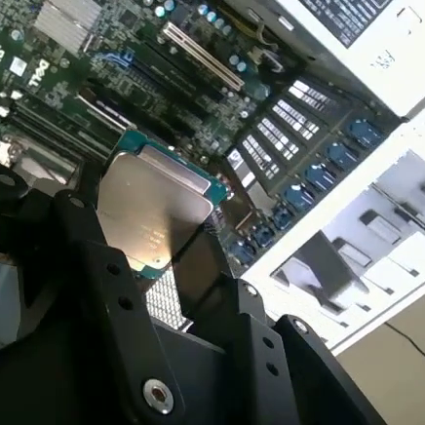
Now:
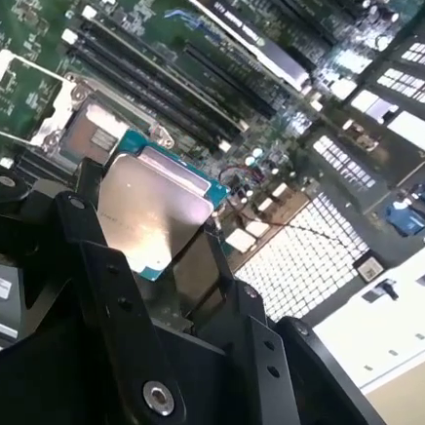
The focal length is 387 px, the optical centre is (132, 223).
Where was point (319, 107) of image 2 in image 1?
hidden
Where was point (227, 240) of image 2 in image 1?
hidden
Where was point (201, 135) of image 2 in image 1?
hidden
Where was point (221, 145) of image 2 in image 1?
hidden
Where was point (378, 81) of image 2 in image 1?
[243, 143]
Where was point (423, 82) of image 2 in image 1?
[262, 149]
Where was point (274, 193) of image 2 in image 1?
hidden
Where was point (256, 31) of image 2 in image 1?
[129, 119]
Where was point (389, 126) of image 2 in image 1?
[241, 180]
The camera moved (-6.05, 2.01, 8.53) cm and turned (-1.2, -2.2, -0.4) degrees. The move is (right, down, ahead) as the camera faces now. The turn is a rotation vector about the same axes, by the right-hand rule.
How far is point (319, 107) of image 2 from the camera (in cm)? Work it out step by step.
Same point in image 1: hidden, so can't triangulate
Depth ≈ 24.1 cm
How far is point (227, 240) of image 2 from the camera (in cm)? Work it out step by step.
Same point in image 1: hidden, so can't triangulate
Depth ≈ 34.8 cm
